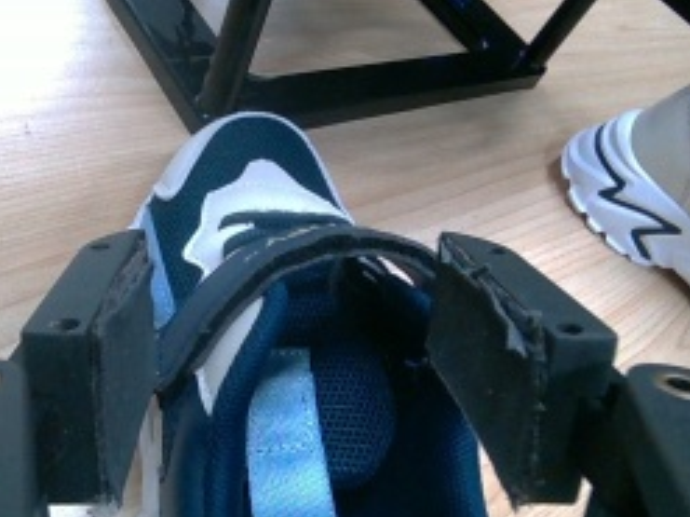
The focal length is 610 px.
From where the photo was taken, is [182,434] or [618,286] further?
[618,286]

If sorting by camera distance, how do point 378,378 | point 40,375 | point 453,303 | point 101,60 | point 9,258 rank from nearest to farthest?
point 40,375
point 453,303
point 378,378
point 9,258
point 101,60

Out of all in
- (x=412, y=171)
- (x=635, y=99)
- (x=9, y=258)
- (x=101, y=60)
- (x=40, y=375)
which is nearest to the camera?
(x=40, y=375)

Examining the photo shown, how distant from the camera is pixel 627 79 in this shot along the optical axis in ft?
1.651

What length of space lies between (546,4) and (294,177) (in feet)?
1.301

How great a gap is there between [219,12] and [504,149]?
18.4 centimetres

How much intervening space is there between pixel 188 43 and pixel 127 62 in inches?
1.26

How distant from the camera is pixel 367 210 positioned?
0.980 ft

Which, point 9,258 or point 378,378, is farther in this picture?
point 9,258

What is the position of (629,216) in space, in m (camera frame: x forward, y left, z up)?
(0.351, -0.150, 0.022)

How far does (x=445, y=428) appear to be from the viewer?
14.5 cm

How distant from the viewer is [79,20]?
295 millimetres

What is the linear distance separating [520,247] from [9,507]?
0.305m

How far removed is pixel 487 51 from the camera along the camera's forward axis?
1.366 ft

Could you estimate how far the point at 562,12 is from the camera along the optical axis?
402mm

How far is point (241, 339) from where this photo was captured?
0.118m

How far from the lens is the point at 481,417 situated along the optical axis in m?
0.098

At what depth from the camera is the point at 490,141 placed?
37.8cm

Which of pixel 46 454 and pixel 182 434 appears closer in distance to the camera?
pixel 46 454

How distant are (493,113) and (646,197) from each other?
0.102 metres

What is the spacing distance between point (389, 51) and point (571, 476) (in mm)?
345

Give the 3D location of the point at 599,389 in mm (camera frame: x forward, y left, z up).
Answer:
(83, -32, -17)

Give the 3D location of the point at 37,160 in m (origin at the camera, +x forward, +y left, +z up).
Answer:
(0.236, 0.126, 0.041)
